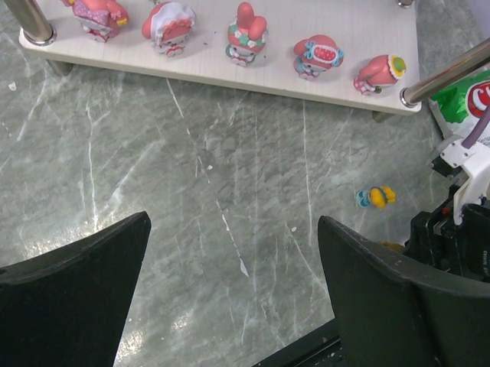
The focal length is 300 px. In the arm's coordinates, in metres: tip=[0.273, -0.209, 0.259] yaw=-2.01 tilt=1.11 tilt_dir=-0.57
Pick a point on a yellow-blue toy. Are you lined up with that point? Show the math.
Yellow-blue toy: pixel (375, 196)
Spot straight below the gripper: (190, 238)
Error right in the image ≈ 0.239 m
Error up in the image ≈ 0.059 m
Image right, in the arm's axes = (cos(yaw), sin(yaw)) = (cos(-2.01), sin(-2.01)) = (-0.425, -0.905)
Image up, in the arm's axes = (-sin(yaw), cos(yaw)) = (0.905, -0.425)
Move = error right × image right + error up × image up = 0.239 × (-0.425, -0.905) + 0.059 × (0.905, -0.425) = (-0.048, -0.241) m
Goal = tip + move = (0.273, -0.209) + (-0.048, -0.241) = (0.225, -0.450) m
Length of the move = √((-0.048)² + (-0.241)²) = 0.246 m
Lined up (within 0.02 m)? 0.246 ≥ 0.02, so no
